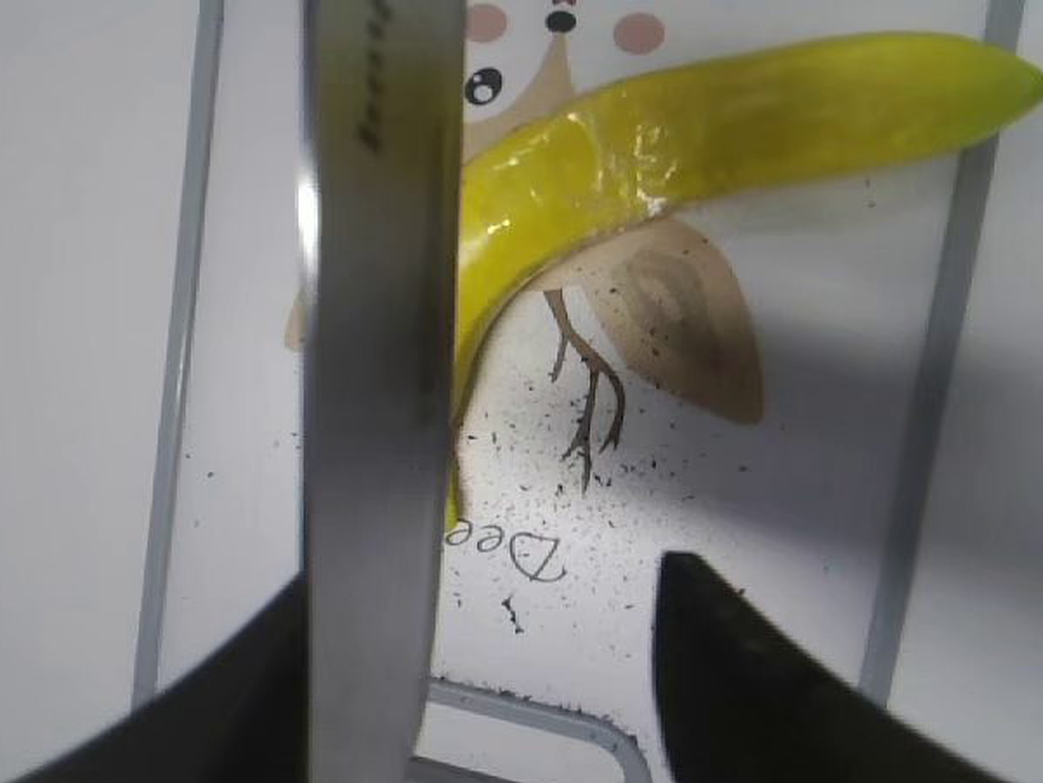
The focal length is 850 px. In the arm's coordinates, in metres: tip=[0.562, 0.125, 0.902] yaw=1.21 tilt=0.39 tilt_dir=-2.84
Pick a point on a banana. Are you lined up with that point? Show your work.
Banana: pixel (714, 122)
Where the gripper would land: (609, 482)
Error right in the picture: about 0.026 m
Error up in the picture: about 0.091 m
Picture right, in the arm's axes = (cos(yaw), sin(yaw)) = (cos(1.21), sin(1.21)) = (0.353, 0.936)
Picture up, in the arm's axes = (-sin(yaw), cos(yaw)) = (-0.936, 0.353)
Move = error right * picture right + error up * picture up = 0.026 * (0.353, 0.936) + 0.091 * (-0.936, 0.353) = (-0.076, 0.056) m
New position = tip + move = (0.562, 0.125) + (-0.076, 0.056) = (0.486, 0.181) m
Length of the move = sqrt((-0.076)^2 + 0.056^2) = 0.094 m
Lined up (within 0.02 m)? 0.094 >= 0.02, so no
